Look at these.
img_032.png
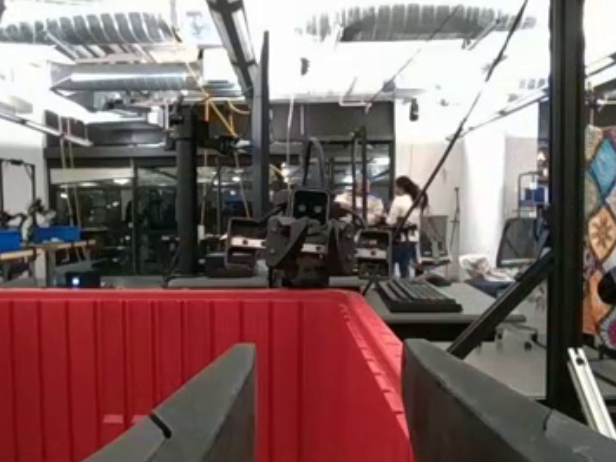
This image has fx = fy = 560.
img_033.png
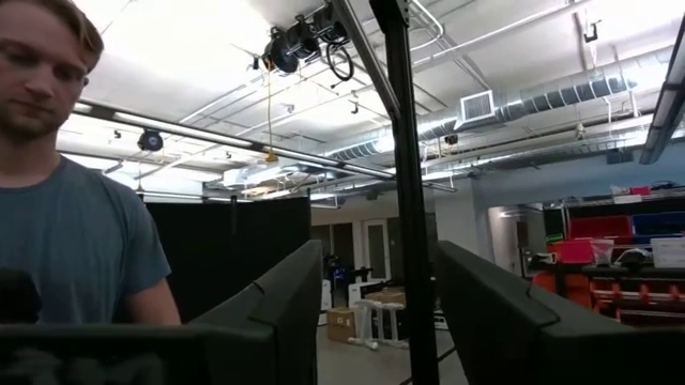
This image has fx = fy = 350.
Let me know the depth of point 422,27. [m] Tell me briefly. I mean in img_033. 2.75 m, roughly.
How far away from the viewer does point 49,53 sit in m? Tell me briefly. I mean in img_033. 0.49 m.
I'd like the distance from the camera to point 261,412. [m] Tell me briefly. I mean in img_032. 0.61 m from the camera.
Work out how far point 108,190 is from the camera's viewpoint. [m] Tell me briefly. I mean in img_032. Roughly 6.48 m from the viewpoint.
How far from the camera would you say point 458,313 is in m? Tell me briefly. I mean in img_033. Maybe 0.09 m.
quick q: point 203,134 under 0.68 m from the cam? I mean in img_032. nope
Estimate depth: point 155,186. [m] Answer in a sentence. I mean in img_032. It's roughly 6.47 m from the lens.
